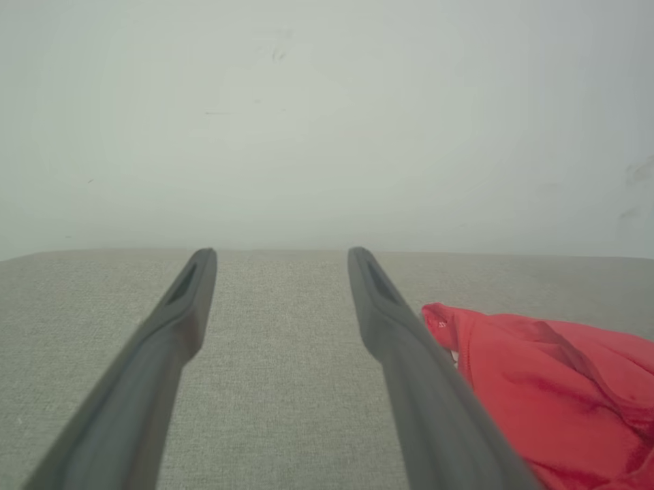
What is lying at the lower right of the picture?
Crumpled red fabric
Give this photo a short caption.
Gripper near crumpled red fabric
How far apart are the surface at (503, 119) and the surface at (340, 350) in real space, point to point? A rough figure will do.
519 mm
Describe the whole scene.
Two grey gripper fingers reach forward over a flat, grey, textured surface. A bunched-up piece of red fabric lies on the right, and a pale wall with a few scuff marks fills the background.
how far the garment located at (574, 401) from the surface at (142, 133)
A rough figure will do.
601 mm
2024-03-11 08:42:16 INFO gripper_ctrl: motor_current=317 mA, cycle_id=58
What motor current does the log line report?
The log line reports a motor current of 317 mA.
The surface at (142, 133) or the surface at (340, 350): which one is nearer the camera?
the surface at (340, 350)
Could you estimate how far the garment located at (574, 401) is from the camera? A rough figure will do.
224 mm
